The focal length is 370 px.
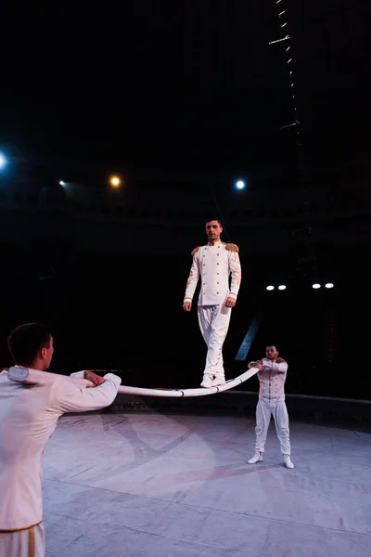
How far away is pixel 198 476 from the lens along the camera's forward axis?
6.57m

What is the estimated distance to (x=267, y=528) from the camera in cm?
462

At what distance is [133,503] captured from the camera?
17.7 ft

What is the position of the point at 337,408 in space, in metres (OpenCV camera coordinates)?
(4.56, 3.89, 11.08)

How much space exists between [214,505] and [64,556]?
2217 mm

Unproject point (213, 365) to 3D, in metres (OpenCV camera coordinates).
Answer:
(0.39, 1.20, 5.11)

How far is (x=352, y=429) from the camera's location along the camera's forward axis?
10.1 metres

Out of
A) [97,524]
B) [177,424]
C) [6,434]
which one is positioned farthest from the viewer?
[177,424]

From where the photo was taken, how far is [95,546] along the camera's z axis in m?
4.20

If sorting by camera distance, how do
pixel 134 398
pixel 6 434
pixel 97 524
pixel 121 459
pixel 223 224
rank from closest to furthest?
1. pixel 6 434
2. pixel 97 524
3. pixel 121 459
4. pixel 134 398
5. pixel 223 224

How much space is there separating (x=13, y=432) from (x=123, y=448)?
6806 mm

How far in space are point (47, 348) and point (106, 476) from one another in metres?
5.19

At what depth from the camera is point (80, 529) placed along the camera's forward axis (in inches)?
181

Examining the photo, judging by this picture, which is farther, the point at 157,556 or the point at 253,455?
the point at 253,455

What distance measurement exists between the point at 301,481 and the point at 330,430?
4.19 meters

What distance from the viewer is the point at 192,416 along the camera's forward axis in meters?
11.7

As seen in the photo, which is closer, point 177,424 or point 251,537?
point 251,537

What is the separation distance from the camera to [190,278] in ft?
18.1

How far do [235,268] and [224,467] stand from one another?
4.17 m

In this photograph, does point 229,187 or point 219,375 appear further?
point 229,187

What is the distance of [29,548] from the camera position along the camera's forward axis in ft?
7.34

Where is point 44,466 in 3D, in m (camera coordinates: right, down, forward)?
(-2.66, 3.56, 6.98)

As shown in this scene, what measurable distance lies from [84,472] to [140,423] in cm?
408
